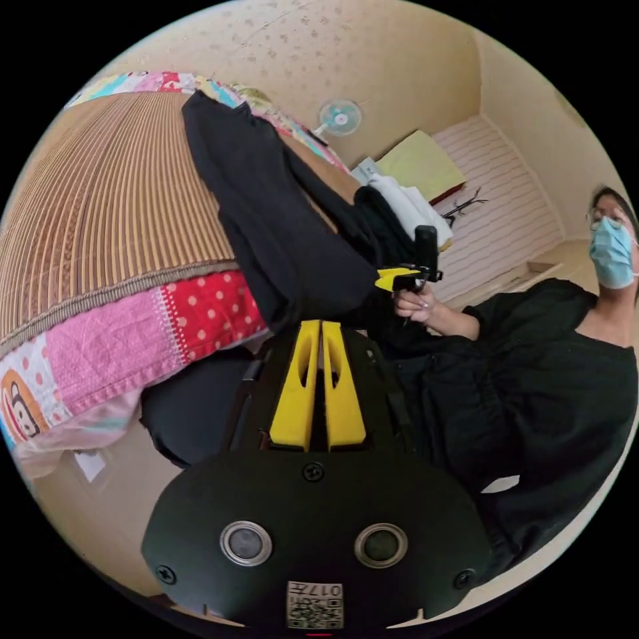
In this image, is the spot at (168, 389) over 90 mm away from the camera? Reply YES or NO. YES.
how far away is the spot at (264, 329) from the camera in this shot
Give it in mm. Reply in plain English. The camera sees the spot at (264, 329) at a depth of 276 mm.
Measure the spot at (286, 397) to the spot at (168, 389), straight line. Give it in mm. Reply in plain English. Straight-line distance, the spot at (286, 397) to the spot at (168, 389): 183 mm.
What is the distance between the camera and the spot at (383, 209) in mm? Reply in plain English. The distance from the camera to the spot at (383, 209) is 655 mm.
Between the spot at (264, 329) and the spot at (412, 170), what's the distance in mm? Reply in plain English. distance from the spot at (264, 329) to the spot at (412, 170) is roughly 3017 mm
